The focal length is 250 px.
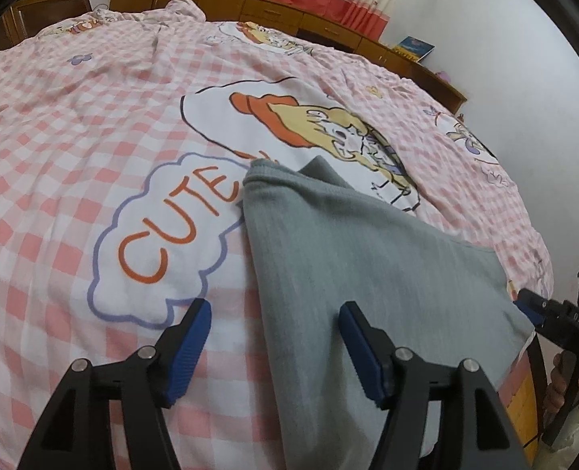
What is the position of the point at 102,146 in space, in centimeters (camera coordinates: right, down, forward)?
(-15.1, -7.4, 14.9)

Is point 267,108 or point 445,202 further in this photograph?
point 445,202

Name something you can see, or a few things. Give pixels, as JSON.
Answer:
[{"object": "bed", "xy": [63, 135]}]

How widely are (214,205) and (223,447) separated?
137 millimetres

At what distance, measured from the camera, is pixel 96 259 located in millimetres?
96

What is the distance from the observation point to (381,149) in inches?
13.29

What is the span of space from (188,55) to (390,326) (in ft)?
1.513

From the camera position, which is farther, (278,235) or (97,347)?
(278,235)

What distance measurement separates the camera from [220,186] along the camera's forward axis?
0.158 m

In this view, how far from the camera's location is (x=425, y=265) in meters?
0.170

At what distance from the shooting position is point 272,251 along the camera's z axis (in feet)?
0.415

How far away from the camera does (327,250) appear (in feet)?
0.465

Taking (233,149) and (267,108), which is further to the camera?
(267,108)

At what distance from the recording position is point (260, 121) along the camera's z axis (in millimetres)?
231

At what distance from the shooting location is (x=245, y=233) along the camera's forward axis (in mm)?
138

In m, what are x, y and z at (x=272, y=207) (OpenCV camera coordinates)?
(-0.010, -0.016, 0.141)

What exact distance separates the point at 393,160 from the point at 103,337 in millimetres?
382

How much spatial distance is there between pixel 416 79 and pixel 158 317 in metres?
2.549
